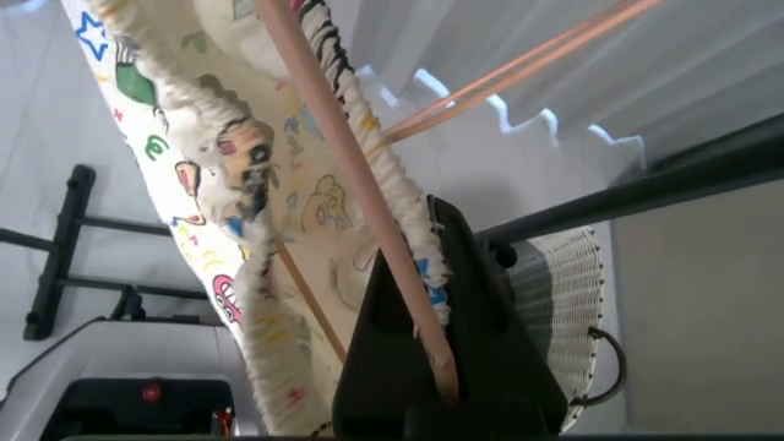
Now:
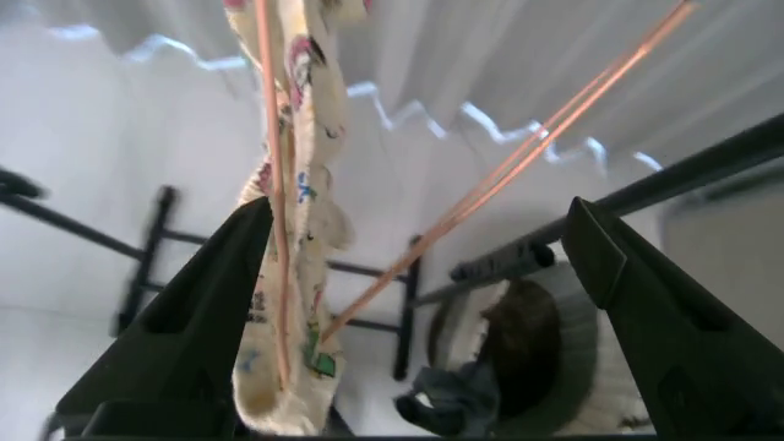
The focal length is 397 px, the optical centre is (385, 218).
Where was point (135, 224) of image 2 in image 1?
[47, 214]
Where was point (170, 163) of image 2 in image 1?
[85, 139]
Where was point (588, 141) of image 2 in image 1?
[543, 112]
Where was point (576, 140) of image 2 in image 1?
[532, 111]
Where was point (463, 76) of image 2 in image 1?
[415, 41]
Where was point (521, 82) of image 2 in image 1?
[476, 49]
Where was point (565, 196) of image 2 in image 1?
[519, 168]
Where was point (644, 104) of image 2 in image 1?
[599, 74]
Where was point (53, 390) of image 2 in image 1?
out of view
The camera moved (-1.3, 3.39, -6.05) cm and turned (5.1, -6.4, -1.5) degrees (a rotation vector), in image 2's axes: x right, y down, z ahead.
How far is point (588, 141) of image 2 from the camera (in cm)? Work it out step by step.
Same point in image 1: (543, 112)
Lens distortion: small
With the camera's turn undone = (543, 112) rotated by (-5.1, 6.4, 1.5) degrees = (596, 149)
Disparity in x = 596 - 588 = 8 px, too small to triangulate
Depth ≈ 129.5 cm
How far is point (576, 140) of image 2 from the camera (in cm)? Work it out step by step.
Same point in image 1: (532, 111)
Lens distortion: small
With the camera's turn undone = (532, 111) rotated by (-5.1, 6.4, 1.5) degrees = (584, 148)
Disparity in x = 584 - 576 = 8 px, too small to triangulate
Depth ≈ 127.0 cm
